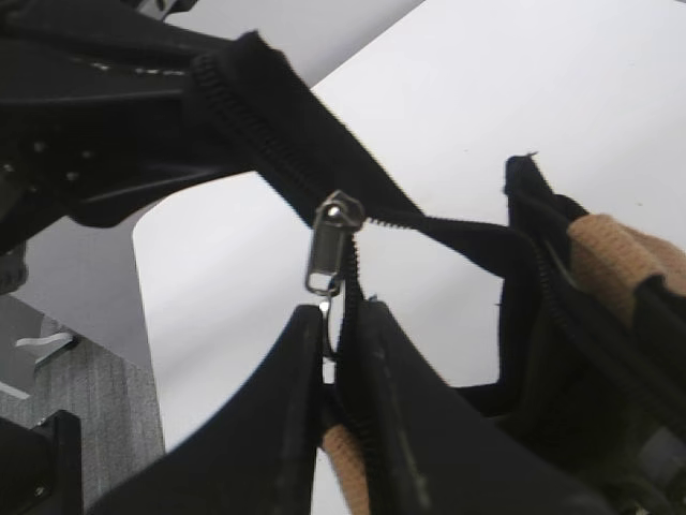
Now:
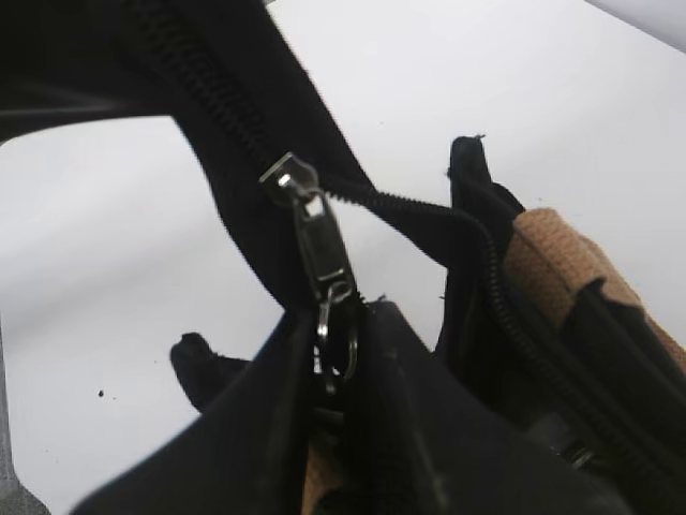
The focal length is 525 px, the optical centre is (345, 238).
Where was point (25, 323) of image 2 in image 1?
[174, 366]
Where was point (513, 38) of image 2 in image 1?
[602, 44]
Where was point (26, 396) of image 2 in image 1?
[178, 430]
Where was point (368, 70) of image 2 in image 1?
[455, 100]
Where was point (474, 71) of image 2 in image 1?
[562, 84]
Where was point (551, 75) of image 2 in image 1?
[646, 75]
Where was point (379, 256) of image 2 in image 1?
[481, 280]
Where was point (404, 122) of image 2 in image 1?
[494, 145]
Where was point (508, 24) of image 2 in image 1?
[595, 31]
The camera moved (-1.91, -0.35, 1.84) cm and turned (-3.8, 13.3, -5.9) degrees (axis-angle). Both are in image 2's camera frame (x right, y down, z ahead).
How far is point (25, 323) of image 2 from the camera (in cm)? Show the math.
In image 1: (174, 366)
Lens distortion: small
Corrected for the turn = (174, 366) rotated by (3.8, -13.3, 5.9) degrees = (17, 315)
Disparity in x = 17 - 25 = -8 px, too small to triangulate
Estimated depth ~ 43.9 cm
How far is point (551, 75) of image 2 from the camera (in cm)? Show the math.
In image 1: (646, 75)
Lens distortion: small
Corrected for the turn = (646, 75) rotated by (3.8, -13.3, 5.9) degrees = (520, 78)
Disparity in x = 520 - 551 = -31 px
Pixels from centre = 520 - 345 = 175 px
Depth = (focal length * move right - pixels from centre * move ahead) / disparity = (525 * (-1.91) - 175 * 1.84) / (-31) = (-1002.75 - 322) / (-31) = -1324.75 / (-31) = 42.7 cm
